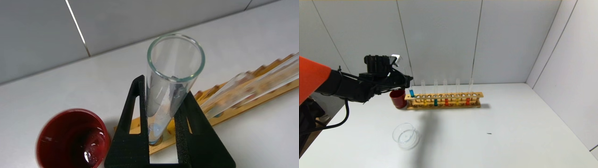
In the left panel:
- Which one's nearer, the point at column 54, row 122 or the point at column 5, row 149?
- The point at column 54, row 122 sits closer.
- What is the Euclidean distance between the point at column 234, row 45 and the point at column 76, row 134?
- That's roughly 0.366 meters.
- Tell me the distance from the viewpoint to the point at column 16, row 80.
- Around 0.321 meters.
